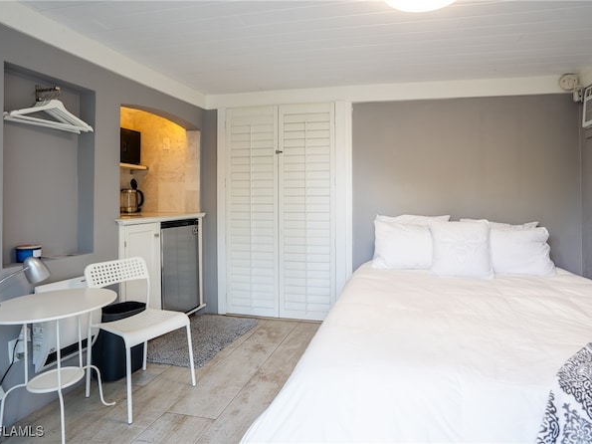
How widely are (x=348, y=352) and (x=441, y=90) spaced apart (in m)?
2.80

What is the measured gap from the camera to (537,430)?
1.06 m

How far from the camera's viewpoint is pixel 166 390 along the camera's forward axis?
7.36ft

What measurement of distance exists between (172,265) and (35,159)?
4.60 feet

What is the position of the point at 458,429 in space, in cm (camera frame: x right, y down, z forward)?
(47, 60, 107)

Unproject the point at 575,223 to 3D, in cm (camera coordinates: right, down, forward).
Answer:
(233, 1, 313)

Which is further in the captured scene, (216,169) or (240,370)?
(216,169)

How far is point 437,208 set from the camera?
3340 millimetres

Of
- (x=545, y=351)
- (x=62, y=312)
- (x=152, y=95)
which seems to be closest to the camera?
(x=545, y=351)

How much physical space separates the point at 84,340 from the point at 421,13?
2.81 meters

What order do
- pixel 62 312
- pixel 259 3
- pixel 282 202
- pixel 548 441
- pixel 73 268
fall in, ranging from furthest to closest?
pixel 282 202
pixel 73 268
pixel 259 3
pixel 62 312
pixel 548 441

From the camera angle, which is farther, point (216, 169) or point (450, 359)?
point (216, 169)

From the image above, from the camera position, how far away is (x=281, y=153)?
3.62 m

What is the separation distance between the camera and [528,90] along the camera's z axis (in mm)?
3153

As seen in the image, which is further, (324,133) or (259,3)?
(324,133)

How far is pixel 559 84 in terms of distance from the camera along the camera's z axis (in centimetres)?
307

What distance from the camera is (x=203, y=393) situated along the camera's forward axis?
221 cm

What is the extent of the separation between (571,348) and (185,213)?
325 centimetres

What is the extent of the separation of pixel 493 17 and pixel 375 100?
1366 millimetres

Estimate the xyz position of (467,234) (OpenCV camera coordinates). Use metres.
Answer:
(1.19, 0.09, 2.59)

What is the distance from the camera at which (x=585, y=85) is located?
9.77 feet

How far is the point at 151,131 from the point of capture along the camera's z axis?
3922 millimetres

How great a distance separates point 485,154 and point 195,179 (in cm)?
273
